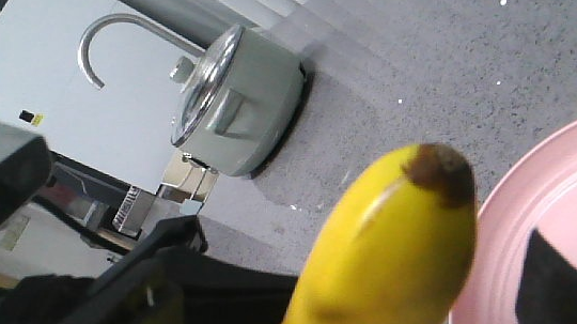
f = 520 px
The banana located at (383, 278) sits 9 mm from the gripper's fingertips.
